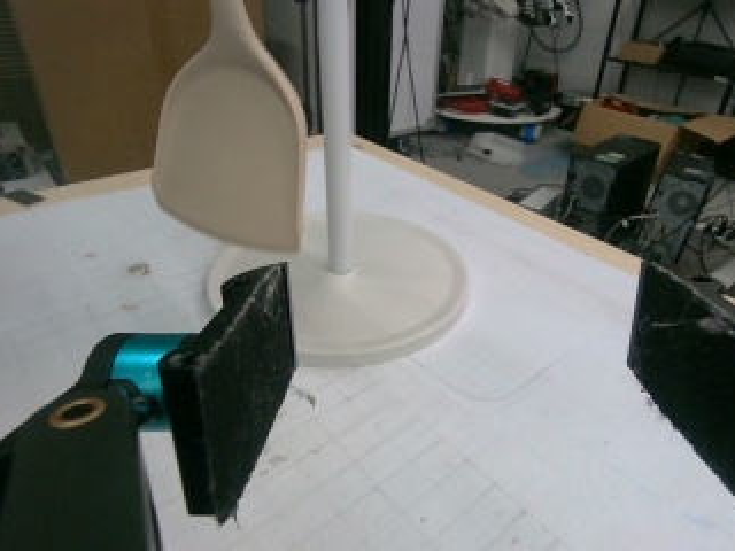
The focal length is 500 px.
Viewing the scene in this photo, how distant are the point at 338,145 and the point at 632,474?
0.899 feet

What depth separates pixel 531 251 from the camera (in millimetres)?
464

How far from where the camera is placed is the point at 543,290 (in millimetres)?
407

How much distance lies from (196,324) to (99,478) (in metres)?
0.333

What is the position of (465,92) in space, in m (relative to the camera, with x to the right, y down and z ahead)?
(0.586, -1.089, 2.930)

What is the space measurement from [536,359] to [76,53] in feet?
5.272

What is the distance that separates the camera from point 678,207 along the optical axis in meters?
1.538

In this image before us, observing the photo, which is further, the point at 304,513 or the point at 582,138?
the point at 582,138

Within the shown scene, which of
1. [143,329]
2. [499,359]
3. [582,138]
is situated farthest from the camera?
[582,138]

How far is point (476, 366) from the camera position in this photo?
33.1 centimetres

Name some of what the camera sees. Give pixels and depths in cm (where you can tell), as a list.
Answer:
- pole (334,127): 34.5 cm
- blade (235,150)

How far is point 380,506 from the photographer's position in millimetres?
247

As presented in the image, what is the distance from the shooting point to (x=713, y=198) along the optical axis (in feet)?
7.366

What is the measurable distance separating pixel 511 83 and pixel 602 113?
2.285 ft

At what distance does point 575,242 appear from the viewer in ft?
1.707

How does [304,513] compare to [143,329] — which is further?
[143,329]

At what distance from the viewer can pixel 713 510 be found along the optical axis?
0.240 metres

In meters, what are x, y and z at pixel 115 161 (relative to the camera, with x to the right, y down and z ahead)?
(-0.792, -0.361, 1.650)
